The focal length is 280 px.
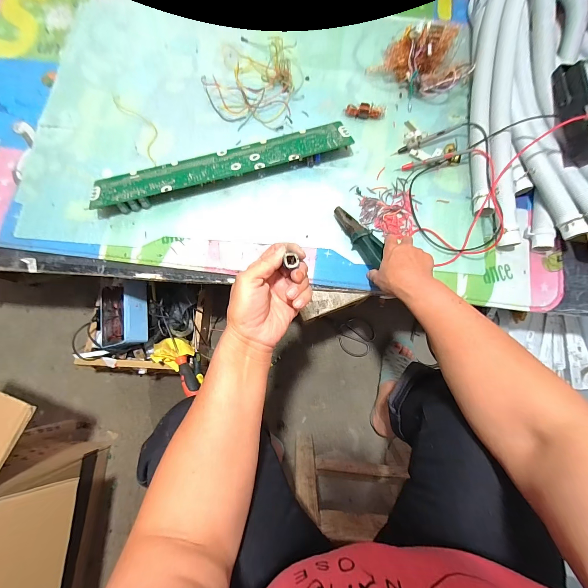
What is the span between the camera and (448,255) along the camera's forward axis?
0.508m

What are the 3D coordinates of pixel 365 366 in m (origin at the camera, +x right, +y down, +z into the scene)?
(0.195, 0.197, 0.748)

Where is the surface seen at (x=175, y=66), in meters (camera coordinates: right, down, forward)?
(-0.258, -0.496, 0.601)

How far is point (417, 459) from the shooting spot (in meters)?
0.371

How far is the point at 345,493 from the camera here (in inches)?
27.24

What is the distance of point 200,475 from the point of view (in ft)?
0.840

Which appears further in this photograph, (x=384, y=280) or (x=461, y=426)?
(x=384, y=280)

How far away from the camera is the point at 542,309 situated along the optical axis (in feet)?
1.666

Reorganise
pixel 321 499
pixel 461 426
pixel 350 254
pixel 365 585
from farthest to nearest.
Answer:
1. pixel 321 499
2. pixel 350 254
3. pixel 461 426
4. pixel 365 585

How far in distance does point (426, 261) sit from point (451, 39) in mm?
475

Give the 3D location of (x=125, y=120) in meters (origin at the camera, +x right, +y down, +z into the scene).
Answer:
(-0.350, -0.360, 0.572)

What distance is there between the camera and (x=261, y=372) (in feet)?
0.979

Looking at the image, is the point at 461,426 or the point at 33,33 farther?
the point at 33,33

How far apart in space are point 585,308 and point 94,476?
1.113 m

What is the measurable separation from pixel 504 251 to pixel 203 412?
1.881 ft

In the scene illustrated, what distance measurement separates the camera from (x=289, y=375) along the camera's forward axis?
750mm

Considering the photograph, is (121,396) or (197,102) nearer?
(197,102)

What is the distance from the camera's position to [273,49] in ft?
1.880

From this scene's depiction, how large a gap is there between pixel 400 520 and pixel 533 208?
0.584 metres

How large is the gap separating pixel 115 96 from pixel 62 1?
316 mm

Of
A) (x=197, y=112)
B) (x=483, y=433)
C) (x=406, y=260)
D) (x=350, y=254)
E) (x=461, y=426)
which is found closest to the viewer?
(x=483, y=433)

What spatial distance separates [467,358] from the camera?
0.297 meters

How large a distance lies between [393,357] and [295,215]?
449 mm
